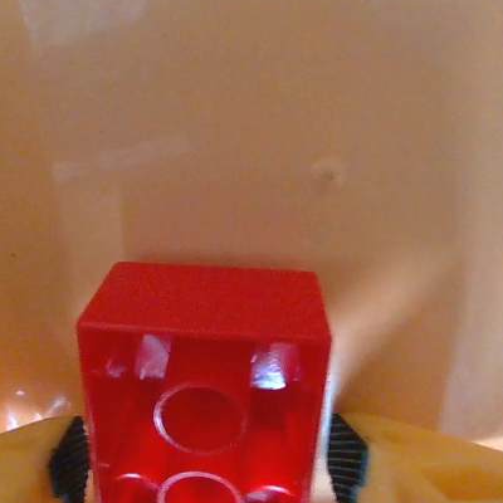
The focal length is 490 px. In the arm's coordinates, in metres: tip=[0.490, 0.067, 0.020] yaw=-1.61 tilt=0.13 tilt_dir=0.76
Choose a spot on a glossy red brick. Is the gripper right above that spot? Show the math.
Glossy red brick: pixel (200, 390)
Where the gripper would land: (209, 438)
Offset right in the image ≈ 0.000 m
Offset up in the image ≈ 0.022 m
Image right, in the arm's axes = (cos(yaw), sin(yaw)) = (cos(-1.61), sin(-1.61)) = (-0.039, -0.999)
Image up, in the arm's axes = (-sin(yaw), cos(yaw)) = (0.999, -0.039)
Move = offset right · image right + offset up · image up = 0.000 · (-0.039, -0.999) + 0.022 · (0.999, -0.039) = (0.022, -0.001) m
New position = tip + move = (0.490, 0.067) + (0.022, -0.001) = (0.512, 0.066) m
Distance to move = √(0.022² + (-0.001)²) = 0.022 m
Lined up (within 0.02 m)? 0.022 ≥ 0.02, so no
